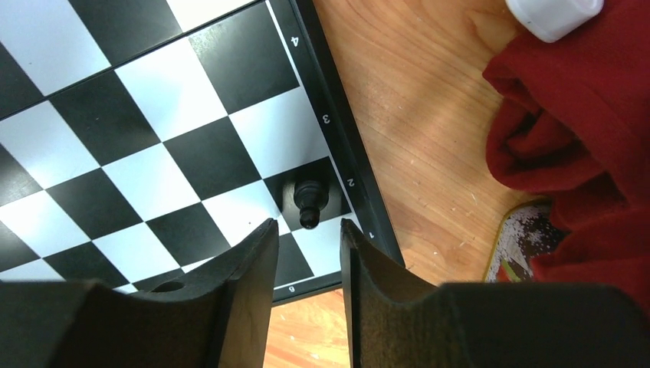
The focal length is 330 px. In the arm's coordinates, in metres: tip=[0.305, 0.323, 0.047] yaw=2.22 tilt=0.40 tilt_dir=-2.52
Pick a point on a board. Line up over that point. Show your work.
Board: pixel (175, 107)
Spot straight below the gripper: (308, 225)
Offset right in the picture ≈ -0.052 m
Offset up in the picture ≈ 0.052 m
Picture right, in the arm's axes = (cos(yaw), sin(yaw)) = (cos(2.22), sin(2.22)) = (-0.605, 0.797)
Picture up, in the arm's axes = (-sin(yaw), cos(yaw)) = (-0.797, -0.605)
Move = offset right × picture right + offset up × picture up = -0.052 × (-0.605, 0.797) + 0.052 × (-0.797, -0.605) = (-0.010, -0.073) m
Goal = tip + move = (0.305, 0.323) + (-0.010, -0.073) = (0.295, 0.250) m
Length of the move = √((-0.010)² + (-0.073)²) = 0.074 m
Lined up before moving (within 0.02 m)? 0.074 ≥ 0.02, so no
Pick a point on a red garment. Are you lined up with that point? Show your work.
Red garment: pixel (565, 115)
Spot straight below the gripper: (308, 225)
Offset right in the picture ≈ 0.081 m
Offset up in the picture ≈ 0.058 m
Picture right, in the arm's axes = (cos(yaw), sin(yaw)) = (cos(2.22), sin(2.22)) = (-0.605, 0.797)
Picture up, in the arm's axes = (-sin(yaw), cos(yaw)) = (-0.797, -0.605)
Move = offset right × picture right + offset up × picture up = 0.081 × (-0.605, 0.797) + 0.058 × (-0.797, -0.605) = (-0.095, 0.029) m
Goal = tip + move = (0.305, 0.323) + (-0.095, 0.029) = (0.210, 0.352) m
Length of the move = √((-0.095)² + 0.029²) = 0.099 m
Lined up (within 0.02 m)? 0.099 ≥ 0.02, so no
